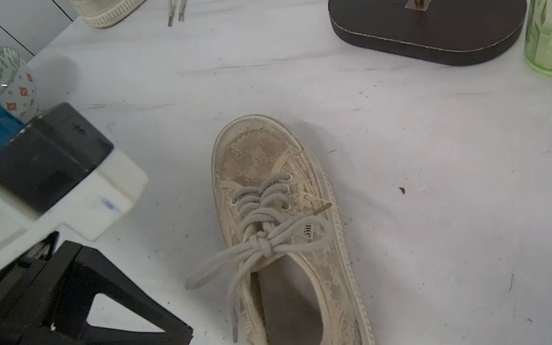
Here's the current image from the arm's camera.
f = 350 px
The picture puts pixel (356,266) at a depth of 284 millimetres.
Taking depth into account, pixel (68,174) and pixel (541,257) are 297 millimetres apart.
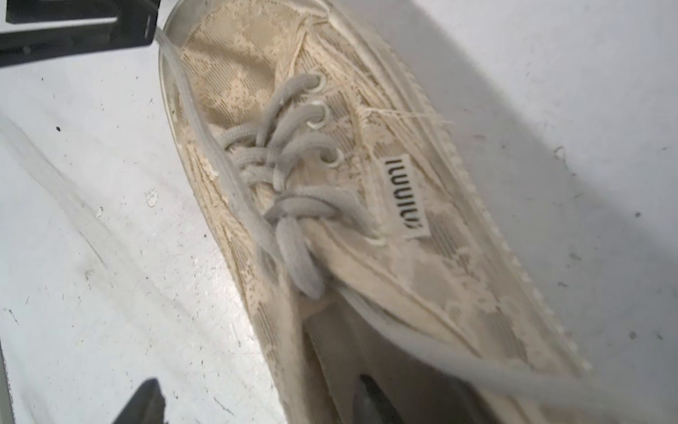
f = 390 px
The picture puts pixel (634,38) at a depth of 150 millimetres.
Taking depth into account, pixel (405,117) and pixel (32,308) are 277 millimetres apart.
